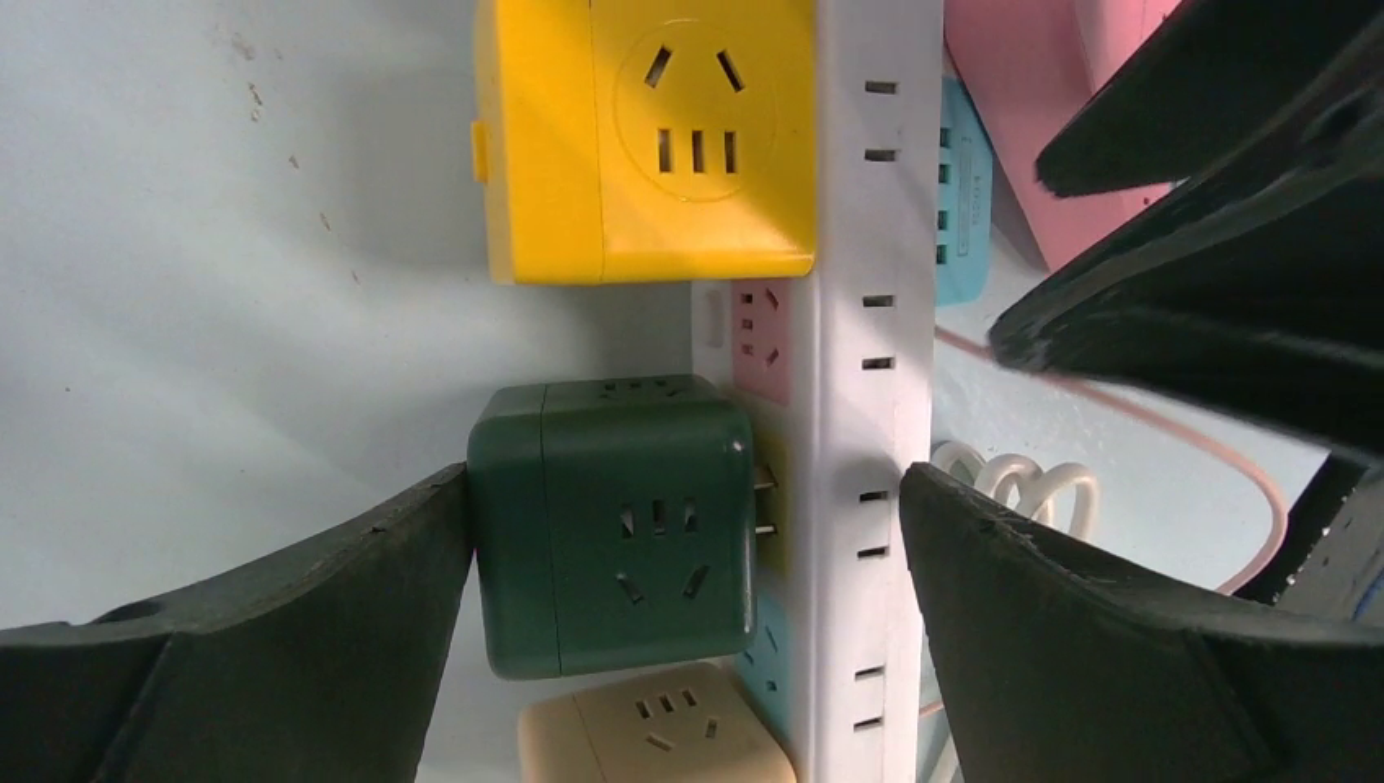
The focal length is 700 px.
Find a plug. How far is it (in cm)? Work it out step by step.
Pixel: (660, 726)
Edge pixels: (519, 722), (759, 722)
Size in pixels = 759 - 519 = 240 px
Real size ≈ 5.7 cm
Distance = focal length * real size / size in pixels = 700 * 5.7 / 240 = 16.6 cm
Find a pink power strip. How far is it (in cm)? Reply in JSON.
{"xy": [1040, 49], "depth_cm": 17.7}
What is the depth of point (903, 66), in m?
0.136
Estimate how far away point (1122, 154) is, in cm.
17.0
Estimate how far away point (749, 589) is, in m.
0.150
